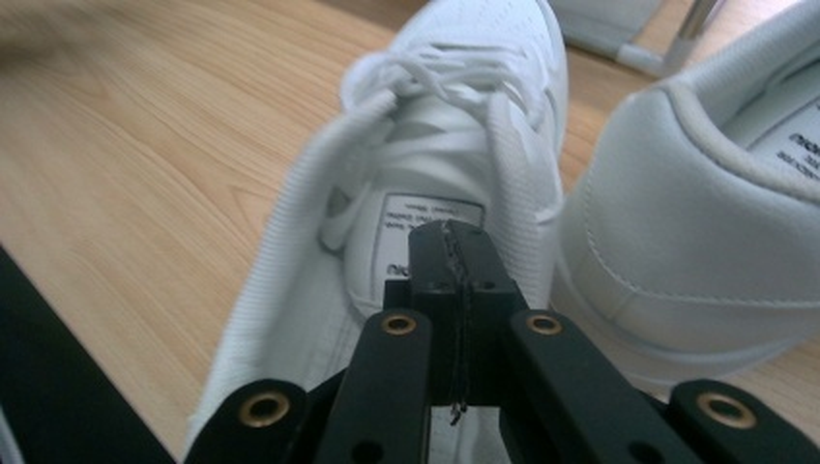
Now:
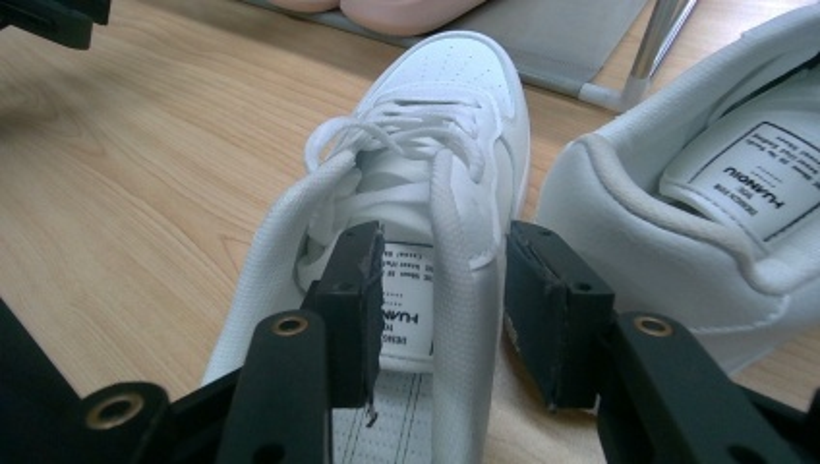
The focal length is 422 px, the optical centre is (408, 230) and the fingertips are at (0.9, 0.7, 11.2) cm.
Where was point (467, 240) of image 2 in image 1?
[534, 189]
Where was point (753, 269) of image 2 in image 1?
out of view
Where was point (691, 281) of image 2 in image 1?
[782, 247]
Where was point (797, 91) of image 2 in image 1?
out of view
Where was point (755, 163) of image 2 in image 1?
out of view
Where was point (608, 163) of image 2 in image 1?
[695, 112]
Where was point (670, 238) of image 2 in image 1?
[767, 198]
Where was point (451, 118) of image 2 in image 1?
[498, 63]
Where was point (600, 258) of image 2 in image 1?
[673, 218]
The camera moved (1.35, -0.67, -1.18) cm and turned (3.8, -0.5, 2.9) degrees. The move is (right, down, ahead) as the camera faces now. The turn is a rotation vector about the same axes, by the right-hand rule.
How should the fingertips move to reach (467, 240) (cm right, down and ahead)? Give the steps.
Same point in image 1: (534, 189)
Lens distortion: small
With the camera's turn undone = (534, 189) rotated by (-3.8, 0.5, -2.9) degrees = (536, 211)
Shift in x = 536 − 467 = 69 px
Pixels from centre = 536 − 408 = 128 px
Depth = (focal length × move right − pixels from centre × move ahead) / shift = (422 × 1.35 − 128 × (-1.18)) / 69 = (569.7 − (-151.04)) / 69 = 720.74 / 69 = 10.4 cm
Right of the camera = (x − centre x) × depth / focal length = (467 − 408) × 10.4 / 422 = 1.5 cm
Down from the camera = (y − centre y) × depth / focal length = (240 − 230) × 10.4 / 422 = 0.2 cm
Offset = (right, down, depth) − fingertips = (1.5, 0.2, 10.4) − (0.9, 0.7, 11.2) = (0.6, -0.5, -0.8) cm
If I closed now, would that point be between the fingertips? yes
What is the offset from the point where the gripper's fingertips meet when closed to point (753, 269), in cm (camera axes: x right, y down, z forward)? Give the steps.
Same point in image 1: out of view, so can't triangulate
Depth ≈ 10.0 cm
Right of the camera = (x − centre x) × depth / focal length = (753 − 408) × 10.0 / 422 = 8.2 cm
Down from the camera = (y − centre y) × depth / focal length = (269 − 230) × 10.0 / 422 = 0.9 cm
Offset = (right, down, depth) − fingertips = (8.2, 0.9, 10.0) − (0.9, 0.7, 11.2) = (7.3, 0.2, -1.2) cm
If I closed now, would that point be between the fingertips? no
